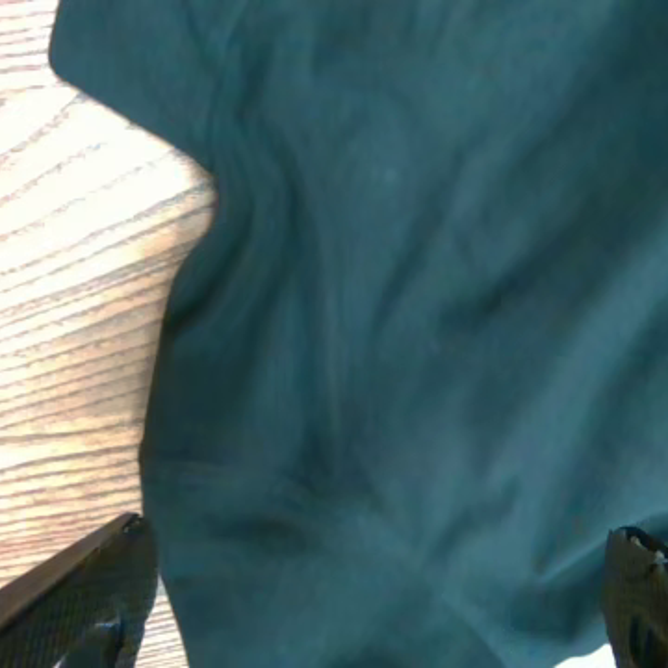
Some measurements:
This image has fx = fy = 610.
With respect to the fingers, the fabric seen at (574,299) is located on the right.
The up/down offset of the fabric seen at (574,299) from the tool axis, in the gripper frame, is 1 inch down.
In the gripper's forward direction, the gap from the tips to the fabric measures 6 inches.
